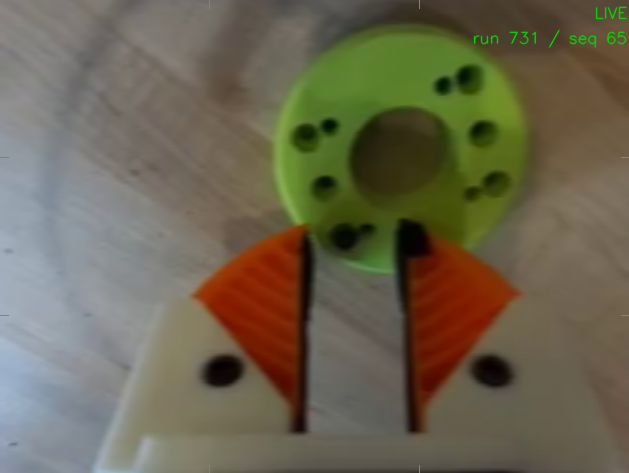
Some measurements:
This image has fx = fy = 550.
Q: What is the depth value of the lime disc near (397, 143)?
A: approximately 210 mm
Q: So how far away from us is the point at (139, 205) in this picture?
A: approximately 213 mm
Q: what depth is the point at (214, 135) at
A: approximately 204 mm
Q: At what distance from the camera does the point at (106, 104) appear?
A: approximately 200 mm
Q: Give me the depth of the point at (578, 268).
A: approximately 224 mm
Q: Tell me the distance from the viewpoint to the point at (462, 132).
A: approximately 198 mm
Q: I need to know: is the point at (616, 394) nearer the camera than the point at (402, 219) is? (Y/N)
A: N
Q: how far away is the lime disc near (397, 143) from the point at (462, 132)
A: approximately 25 mm
